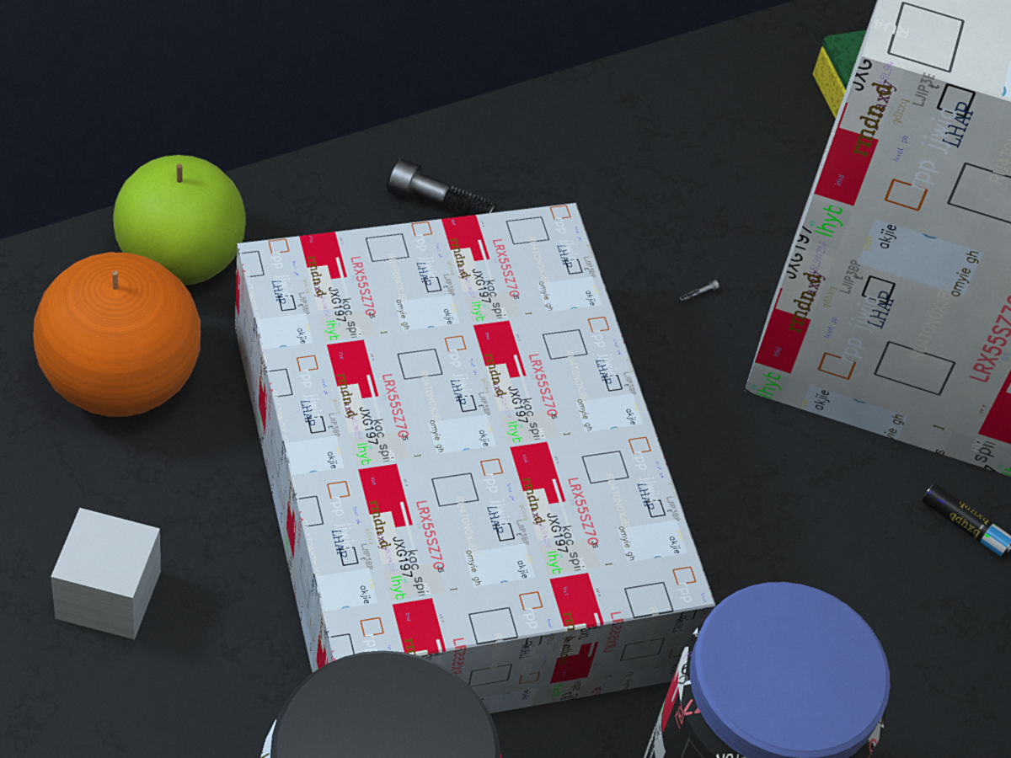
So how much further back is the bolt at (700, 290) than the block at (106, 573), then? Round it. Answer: 0.16 m
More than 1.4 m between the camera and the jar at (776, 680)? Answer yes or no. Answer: no
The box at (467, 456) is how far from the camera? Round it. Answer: 0.92 m
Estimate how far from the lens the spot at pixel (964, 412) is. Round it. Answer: 1.00 m
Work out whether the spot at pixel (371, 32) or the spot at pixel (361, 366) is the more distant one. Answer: the spot at pixel (371, 32)
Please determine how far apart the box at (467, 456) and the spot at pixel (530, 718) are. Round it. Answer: 0.11 m
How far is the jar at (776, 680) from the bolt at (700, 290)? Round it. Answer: 0.29 m
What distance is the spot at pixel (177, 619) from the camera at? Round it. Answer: 0.93 m
